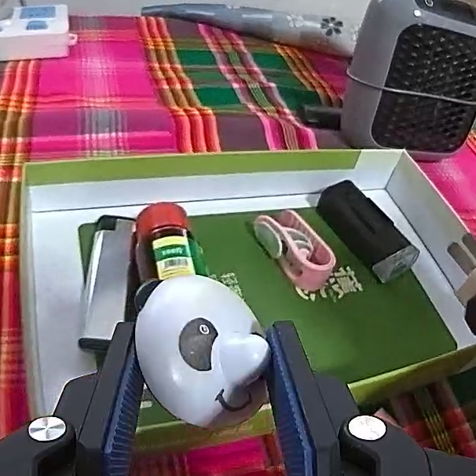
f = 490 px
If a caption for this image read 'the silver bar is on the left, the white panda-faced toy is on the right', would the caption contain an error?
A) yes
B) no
B
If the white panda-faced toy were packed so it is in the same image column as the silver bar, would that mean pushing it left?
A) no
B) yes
B
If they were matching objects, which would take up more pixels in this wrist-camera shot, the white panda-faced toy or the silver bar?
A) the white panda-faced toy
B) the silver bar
A
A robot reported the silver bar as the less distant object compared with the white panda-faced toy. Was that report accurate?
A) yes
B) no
B
